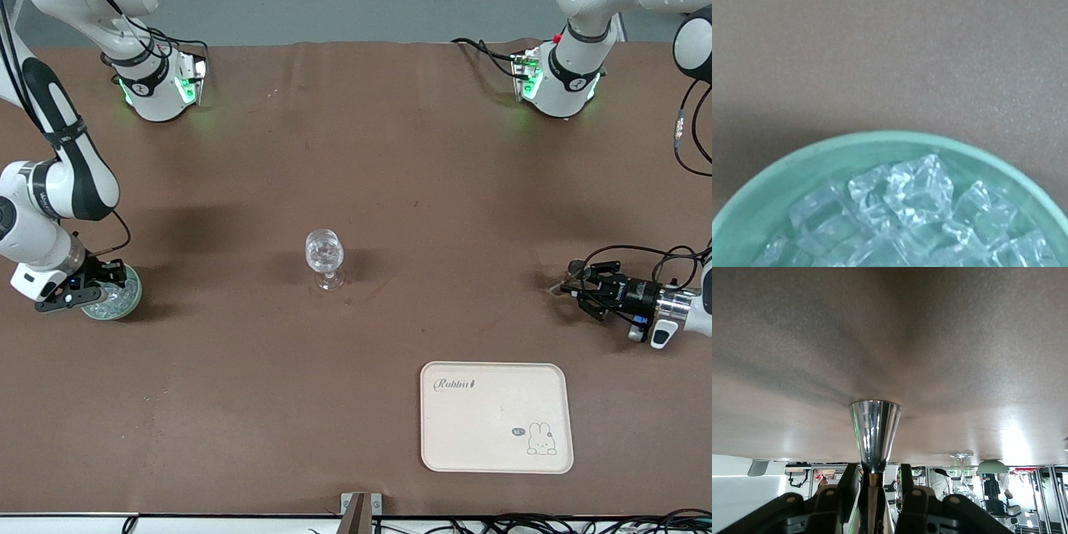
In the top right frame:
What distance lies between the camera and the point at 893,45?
0.190 m

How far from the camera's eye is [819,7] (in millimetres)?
191

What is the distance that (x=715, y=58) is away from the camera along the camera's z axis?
19.3cm

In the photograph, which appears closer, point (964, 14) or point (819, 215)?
point (819, 215)

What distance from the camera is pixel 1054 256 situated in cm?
15.2

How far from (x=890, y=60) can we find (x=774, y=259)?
0.089 meters

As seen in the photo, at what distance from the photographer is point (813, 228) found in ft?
0.549

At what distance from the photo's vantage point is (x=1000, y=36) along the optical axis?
18.8 centimetres

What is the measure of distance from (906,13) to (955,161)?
0.069 metres

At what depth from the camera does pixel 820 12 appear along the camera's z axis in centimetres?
19.1

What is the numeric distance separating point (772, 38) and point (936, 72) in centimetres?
6.6

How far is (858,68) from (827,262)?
0.254 ft

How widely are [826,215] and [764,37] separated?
77 mm

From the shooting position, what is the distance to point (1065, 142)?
187 millimetres

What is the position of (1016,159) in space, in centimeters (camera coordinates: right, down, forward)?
(5.2, 1.1, 18.8)

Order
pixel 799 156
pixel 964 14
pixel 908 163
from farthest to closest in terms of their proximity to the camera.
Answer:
pixel 964 14 > pixel 908 163 > pixel 799 156

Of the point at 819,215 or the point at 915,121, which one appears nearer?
the point at 819,215

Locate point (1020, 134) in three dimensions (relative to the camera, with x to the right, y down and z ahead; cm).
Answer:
(5.3, 0.0, 18.8)

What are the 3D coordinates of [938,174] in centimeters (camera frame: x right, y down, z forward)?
(1.7, 1.4, 15.8)

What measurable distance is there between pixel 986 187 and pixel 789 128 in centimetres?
8.4

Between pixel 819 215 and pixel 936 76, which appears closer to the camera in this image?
pixel 819 215

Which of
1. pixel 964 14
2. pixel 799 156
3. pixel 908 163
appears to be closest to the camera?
pixel 799 156

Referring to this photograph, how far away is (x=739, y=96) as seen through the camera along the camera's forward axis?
19.3 cm
